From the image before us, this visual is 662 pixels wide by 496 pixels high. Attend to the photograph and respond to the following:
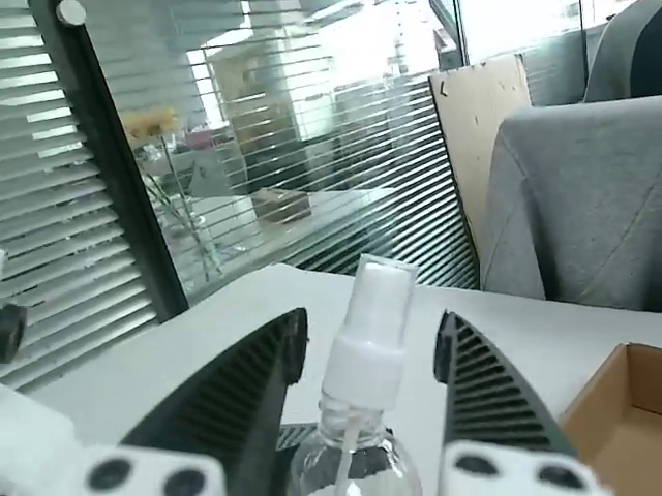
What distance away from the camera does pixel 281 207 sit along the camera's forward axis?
95.4cm

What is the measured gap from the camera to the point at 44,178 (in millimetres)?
663

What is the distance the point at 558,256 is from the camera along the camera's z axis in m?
0.526

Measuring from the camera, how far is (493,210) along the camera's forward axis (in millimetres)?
547

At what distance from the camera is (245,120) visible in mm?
887

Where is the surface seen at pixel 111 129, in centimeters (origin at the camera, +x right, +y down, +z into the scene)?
(-34.6, -18.0, 70.9)

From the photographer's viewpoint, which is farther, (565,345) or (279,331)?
(565,345)

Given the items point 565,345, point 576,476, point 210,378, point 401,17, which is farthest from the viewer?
point 401,17

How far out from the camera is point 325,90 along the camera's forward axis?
1.025 metres

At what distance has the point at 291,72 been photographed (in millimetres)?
959

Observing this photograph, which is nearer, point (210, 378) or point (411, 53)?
point (210, 378)

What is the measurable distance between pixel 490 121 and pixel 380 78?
0.398m

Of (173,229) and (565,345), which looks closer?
(565,345)

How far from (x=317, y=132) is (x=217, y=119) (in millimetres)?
241

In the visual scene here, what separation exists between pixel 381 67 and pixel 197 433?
1.174m

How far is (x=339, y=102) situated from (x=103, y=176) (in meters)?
0.543

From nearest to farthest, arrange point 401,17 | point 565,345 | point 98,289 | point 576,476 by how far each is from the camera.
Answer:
point 576,476 → point 565,345 → point 98,289 → point 401,17

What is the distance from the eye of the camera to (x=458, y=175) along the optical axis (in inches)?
49.26

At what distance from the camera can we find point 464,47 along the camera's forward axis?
142.2cm

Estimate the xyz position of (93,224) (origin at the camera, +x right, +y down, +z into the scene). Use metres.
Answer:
(-0.372, -0.036, 0.708)

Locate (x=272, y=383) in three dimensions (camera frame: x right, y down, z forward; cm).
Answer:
(-1.5, 3.0, 10.4)

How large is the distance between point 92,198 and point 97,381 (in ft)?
0.911
